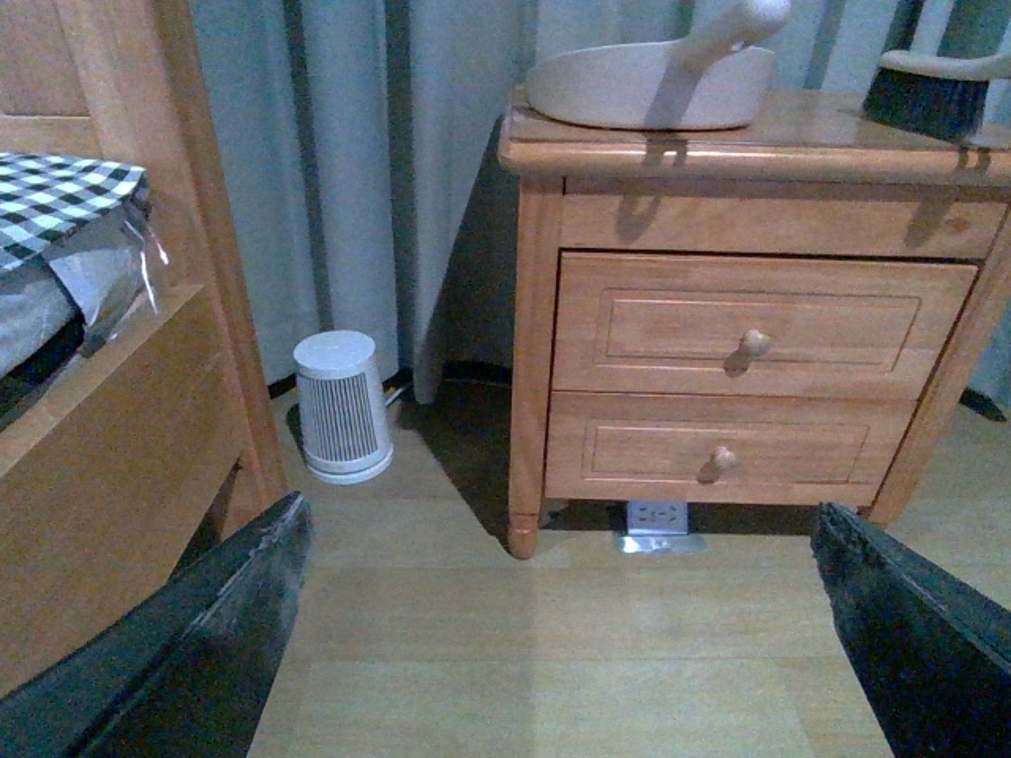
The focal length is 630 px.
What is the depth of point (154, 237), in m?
0.487
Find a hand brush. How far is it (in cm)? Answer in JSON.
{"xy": [932, 95], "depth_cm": 58.6}
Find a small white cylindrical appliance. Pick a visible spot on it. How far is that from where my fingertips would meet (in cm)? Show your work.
Where the fingertips would meet: at (560, 520), depth ≈ 10.2 cm
Small white cylindrical appliance: at (342, 406), depth ≈ 85.5 cm
Ahead = object depth − fingertip depth = 85.5 − 10.2 = 75.3 cm
Right of the fingertips ≈ -23.0 cm
Down from the fingertips ≈ 0.4 cm
Distance = √(ahead² + right² + down²) = √(75.3² + (-23.0)² + 0.4²) = 78.7 cm
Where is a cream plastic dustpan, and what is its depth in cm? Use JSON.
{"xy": [703, 79], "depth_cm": 53.3}
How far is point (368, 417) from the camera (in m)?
0.890
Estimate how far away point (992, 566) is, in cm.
76.9
